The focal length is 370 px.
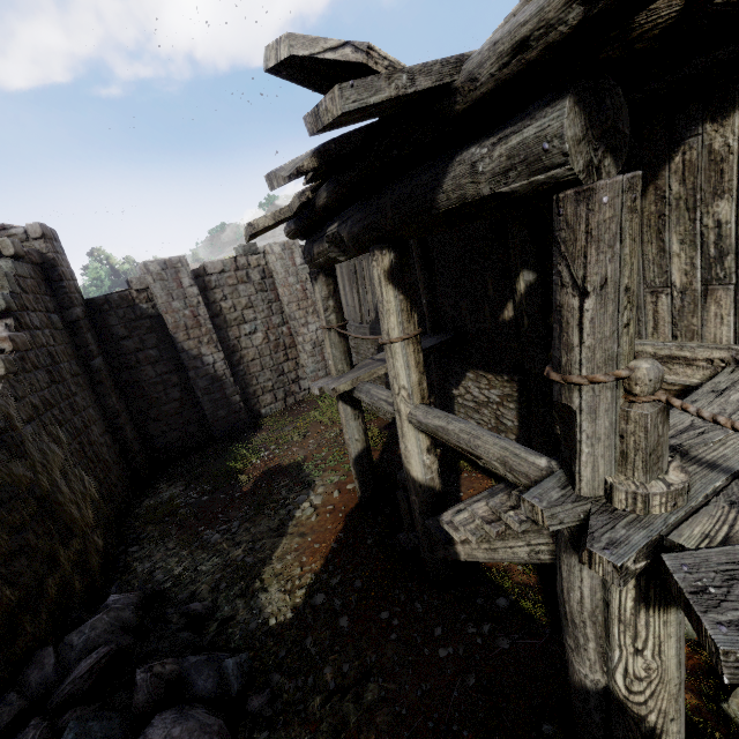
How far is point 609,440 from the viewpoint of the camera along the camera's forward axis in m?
2.14

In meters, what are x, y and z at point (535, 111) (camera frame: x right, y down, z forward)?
(0.92, -1.43, 2.05)

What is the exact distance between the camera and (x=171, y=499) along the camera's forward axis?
925 centimetres

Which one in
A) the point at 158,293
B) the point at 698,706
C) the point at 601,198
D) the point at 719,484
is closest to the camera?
the point at 601,198

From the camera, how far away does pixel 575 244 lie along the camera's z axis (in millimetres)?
2000

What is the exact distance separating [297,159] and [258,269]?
11948mm

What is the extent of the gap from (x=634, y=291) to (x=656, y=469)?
100 centimetres

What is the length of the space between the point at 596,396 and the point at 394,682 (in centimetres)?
381

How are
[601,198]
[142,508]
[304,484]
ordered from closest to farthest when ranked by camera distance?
[601,198], [304,484], [142,508]

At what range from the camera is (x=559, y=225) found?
6.82ft

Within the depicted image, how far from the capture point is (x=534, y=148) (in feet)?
6.66

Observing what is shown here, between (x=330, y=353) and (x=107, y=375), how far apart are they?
8336 millimetres

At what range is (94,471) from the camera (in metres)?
8.47

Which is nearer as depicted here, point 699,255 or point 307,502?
point 699,255

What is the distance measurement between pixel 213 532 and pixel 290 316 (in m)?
8.94

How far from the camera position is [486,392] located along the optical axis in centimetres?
640

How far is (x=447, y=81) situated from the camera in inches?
84.0

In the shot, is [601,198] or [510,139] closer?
[601,198]

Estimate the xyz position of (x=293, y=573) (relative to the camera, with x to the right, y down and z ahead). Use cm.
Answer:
(-121, 326, 591)

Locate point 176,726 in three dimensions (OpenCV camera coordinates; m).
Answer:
(-1.94, 3.58, 3.70)

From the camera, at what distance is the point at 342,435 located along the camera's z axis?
1065 centimetres

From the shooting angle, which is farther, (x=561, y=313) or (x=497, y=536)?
(x=497, y=536)

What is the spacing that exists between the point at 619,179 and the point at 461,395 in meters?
5.48
